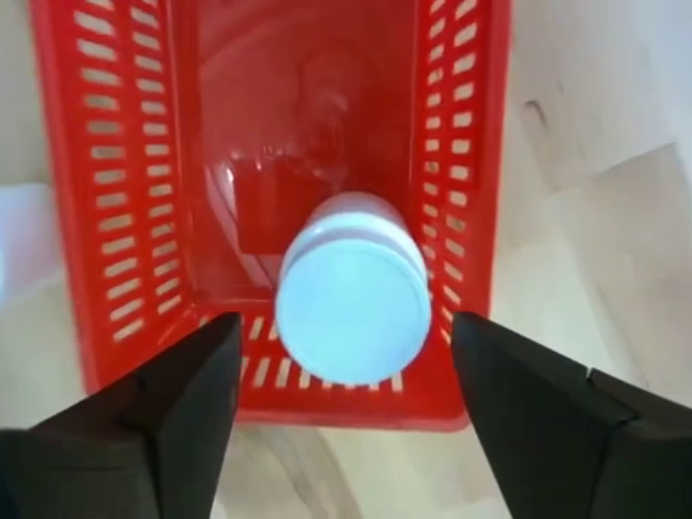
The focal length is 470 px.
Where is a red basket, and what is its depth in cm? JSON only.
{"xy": [153, 103], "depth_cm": 16.3}
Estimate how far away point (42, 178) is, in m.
0.184
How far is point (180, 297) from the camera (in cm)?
18.3
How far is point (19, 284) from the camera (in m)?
0.151
